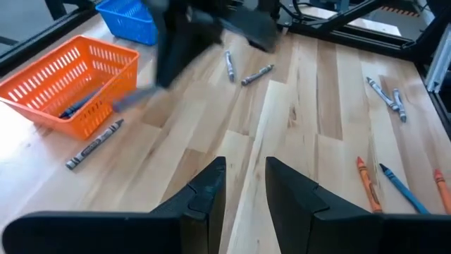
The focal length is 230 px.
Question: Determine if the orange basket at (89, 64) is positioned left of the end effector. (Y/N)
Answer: Y

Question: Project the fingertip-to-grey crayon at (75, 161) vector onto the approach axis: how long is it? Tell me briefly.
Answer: 5.9 in along the approach axis.

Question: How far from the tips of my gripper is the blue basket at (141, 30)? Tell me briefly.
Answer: Around 16.2 in, I'd say.

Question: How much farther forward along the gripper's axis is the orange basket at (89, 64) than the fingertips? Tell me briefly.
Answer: Roughly 11.6 in ahead of the tips.

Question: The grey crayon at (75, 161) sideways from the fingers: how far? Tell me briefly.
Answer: 7.7 in left, approximately.

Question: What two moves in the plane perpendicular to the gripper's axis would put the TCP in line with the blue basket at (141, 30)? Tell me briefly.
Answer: Go 6.7 in left and 3.3 in up.

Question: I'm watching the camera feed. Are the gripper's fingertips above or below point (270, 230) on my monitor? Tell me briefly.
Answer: The gripper's fingertips appear above point (270, 230) in the photo.

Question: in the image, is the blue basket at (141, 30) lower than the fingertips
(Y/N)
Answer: N.

